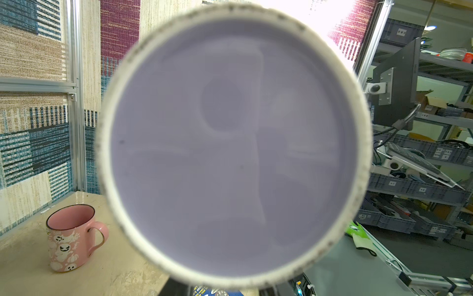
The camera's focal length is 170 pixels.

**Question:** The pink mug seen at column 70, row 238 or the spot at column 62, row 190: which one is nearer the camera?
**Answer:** That would be the pink mug seen at column 70, row 238.

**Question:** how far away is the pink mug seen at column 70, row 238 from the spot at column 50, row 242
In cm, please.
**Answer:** Close to 3.8 centimetres.

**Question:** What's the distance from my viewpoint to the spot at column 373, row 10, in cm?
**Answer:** It's 56.6 centimetres away.

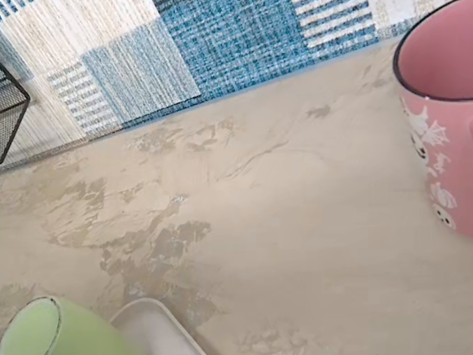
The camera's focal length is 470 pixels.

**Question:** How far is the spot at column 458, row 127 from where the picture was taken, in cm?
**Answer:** I'd estimate 27.2 centimetres.

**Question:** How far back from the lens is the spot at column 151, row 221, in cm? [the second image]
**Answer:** About 48.4 centimetres from the camera.

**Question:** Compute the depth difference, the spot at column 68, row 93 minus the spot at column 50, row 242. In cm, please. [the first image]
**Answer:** Around 20.9 centimetres deeper.

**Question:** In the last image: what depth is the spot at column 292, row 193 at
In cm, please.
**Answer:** Close to 43.1 centimetres.

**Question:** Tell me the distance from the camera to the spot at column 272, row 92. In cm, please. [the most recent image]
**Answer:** Looks like 53.9 centimetres.

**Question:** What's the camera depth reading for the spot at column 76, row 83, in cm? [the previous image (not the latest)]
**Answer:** Maybe 59.5 centimetres.

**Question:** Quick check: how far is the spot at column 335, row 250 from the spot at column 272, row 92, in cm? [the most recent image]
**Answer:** About 21.6 centimetres.

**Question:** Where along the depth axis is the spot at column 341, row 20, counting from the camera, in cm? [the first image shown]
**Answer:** 57.4 centimetres, roughly.

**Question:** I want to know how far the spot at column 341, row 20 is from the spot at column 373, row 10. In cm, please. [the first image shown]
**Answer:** Around 10.6 centimetres.

